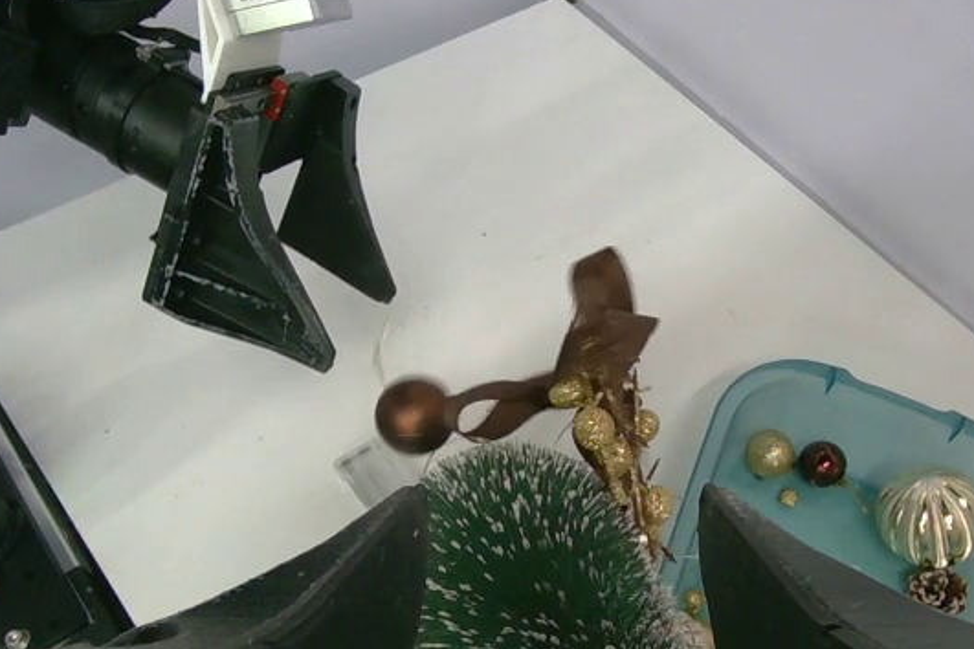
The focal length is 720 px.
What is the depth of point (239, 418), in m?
0.551
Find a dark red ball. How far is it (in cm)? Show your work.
Location: (822, 464)
Edges: (812, 445), (832, 484)
Size in pixels = √((832 - 812)² + (484 - 445)²) = 44 px
Physical size ≈ 3.4 cm
Distance = focal length · physical size / size in pixels = 720 · 3.4 / 44 = 55.6 cm
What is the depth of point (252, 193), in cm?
31.1
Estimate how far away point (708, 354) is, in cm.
63.0
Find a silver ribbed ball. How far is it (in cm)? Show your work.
Location: (932, 514)
Edges: (933, 472), (933, 567)
Size in pixels = 567 - 472 = 95 px
Physical size ≈ 6.9 cm
Distance = focal length · physical size / size in pixels = 720 · 6.9 / 95 = 52.3 cm
